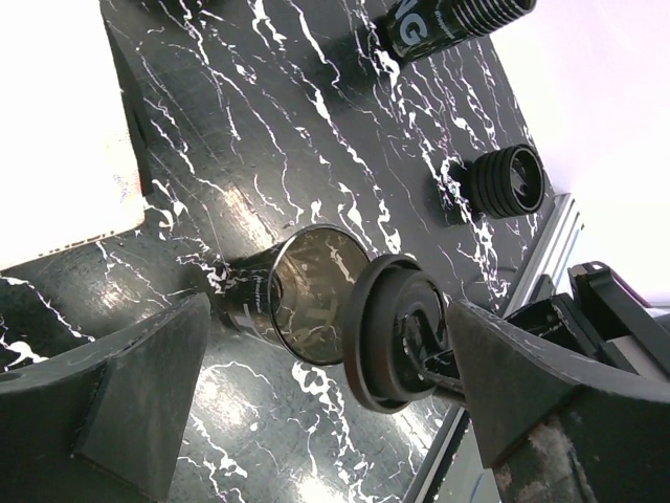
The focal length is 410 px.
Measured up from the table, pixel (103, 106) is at 4.6 cm.
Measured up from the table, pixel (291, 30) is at 0.0 cm.
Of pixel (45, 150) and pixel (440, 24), pixel (45, 150) is lower.
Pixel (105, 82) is 4.6 cm above the table.
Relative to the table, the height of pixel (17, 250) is 1.7 cm.
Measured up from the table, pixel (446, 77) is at 0.0 cm.
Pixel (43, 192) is 2.8 cm above the table.
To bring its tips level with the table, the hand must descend 17.9 cm.
